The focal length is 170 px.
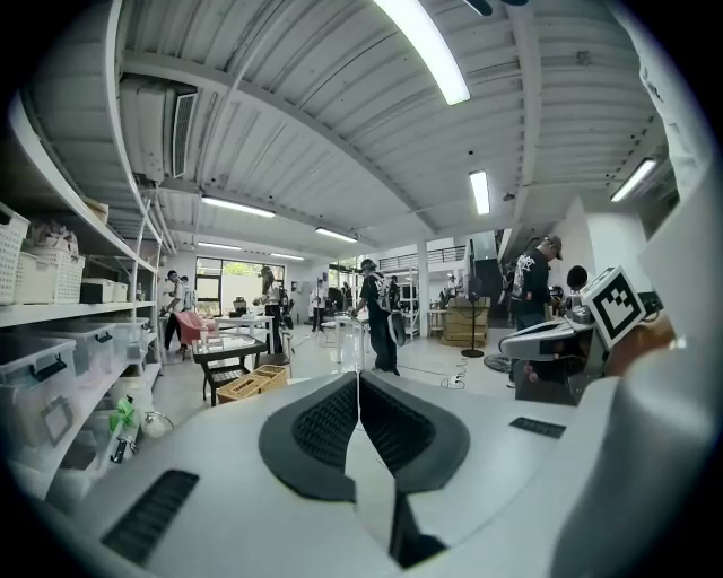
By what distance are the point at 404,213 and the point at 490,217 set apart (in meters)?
2.190

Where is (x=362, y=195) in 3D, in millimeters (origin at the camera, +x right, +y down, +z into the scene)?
(72, -1757, 2859)

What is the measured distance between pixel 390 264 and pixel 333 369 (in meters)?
3.879

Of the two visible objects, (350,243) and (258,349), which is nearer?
(258,349)

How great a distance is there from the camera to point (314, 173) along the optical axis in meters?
2.208

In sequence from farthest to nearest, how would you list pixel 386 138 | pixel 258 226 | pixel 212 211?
pixel 258 226
pixel 212 211
pixel 386 138

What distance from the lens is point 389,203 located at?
312.6cm

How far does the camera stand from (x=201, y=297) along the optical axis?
176.13 inches

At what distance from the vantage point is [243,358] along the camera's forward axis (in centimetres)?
163.7

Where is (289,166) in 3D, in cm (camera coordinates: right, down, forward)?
(-96.8, -178.7, 200.4)

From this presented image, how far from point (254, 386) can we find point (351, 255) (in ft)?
16.563

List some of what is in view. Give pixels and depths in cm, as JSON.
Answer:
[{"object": "wooden tray", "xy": [250, 384], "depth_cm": 51.0}]

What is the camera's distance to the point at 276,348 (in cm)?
280.0

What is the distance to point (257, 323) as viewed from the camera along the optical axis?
2.217m

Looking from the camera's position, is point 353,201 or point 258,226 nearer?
point 353,201

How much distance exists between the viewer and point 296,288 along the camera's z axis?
5.599 meters

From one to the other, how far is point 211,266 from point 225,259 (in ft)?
1.946

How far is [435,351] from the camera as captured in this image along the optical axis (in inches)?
123.05
